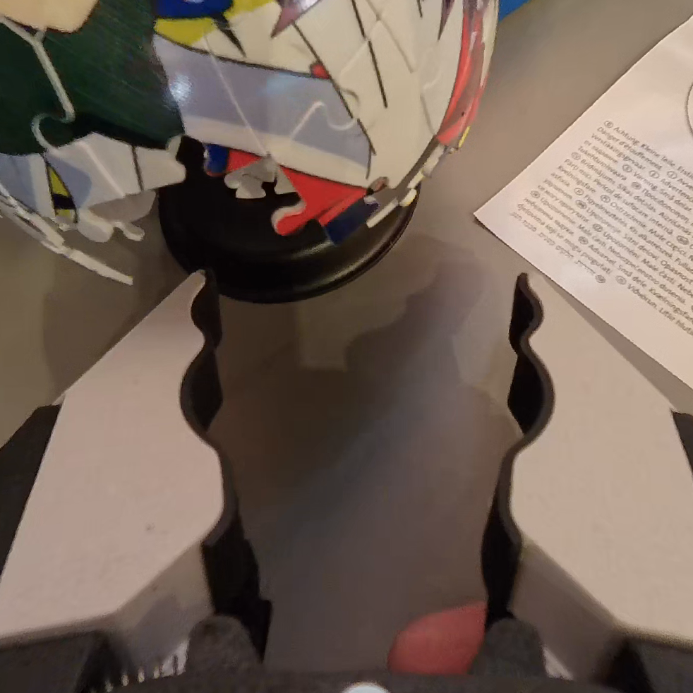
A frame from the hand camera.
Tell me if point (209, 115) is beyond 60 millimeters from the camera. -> yes
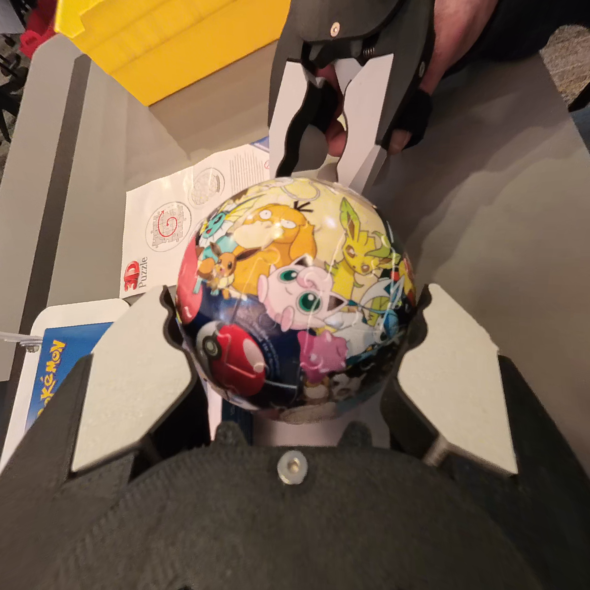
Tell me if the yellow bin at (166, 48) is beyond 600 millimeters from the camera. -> no
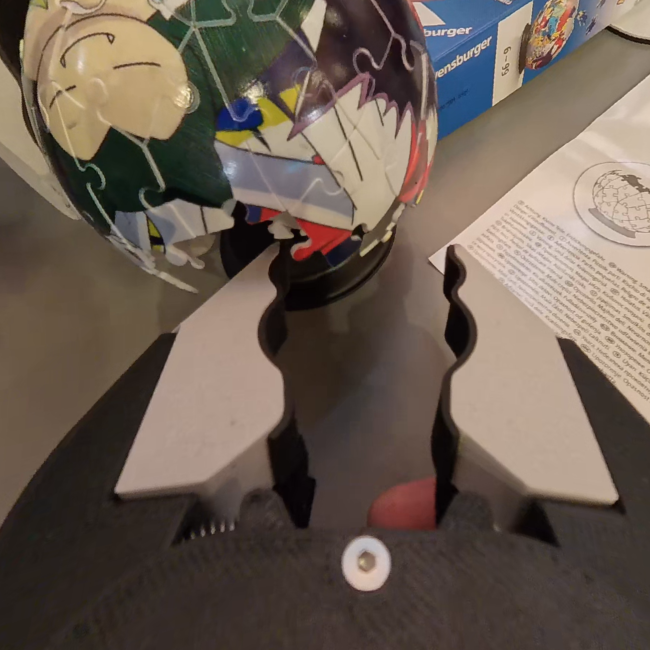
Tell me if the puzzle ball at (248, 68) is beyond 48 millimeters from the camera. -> yes
